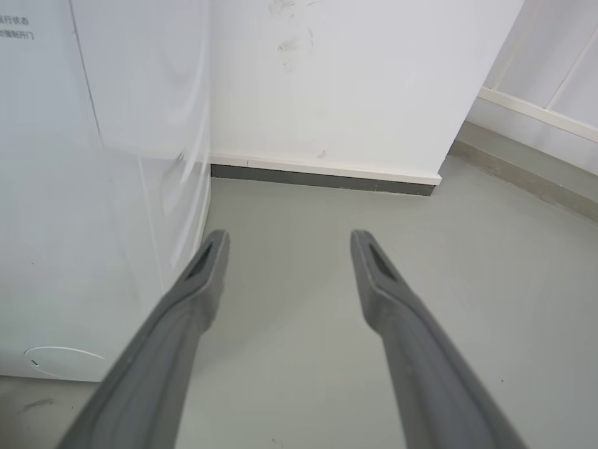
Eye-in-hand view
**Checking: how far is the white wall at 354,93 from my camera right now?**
0.779 metres

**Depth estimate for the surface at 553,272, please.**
0.811 metres

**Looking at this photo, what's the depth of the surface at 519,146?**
1.308 metres

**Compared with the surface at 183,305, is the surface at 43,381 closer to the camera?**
no

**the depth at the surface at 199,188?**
0.627 metres

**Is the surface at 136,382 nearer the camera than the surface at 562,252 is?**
yes

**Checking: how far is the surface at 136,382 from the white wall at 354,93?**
0.823 metres

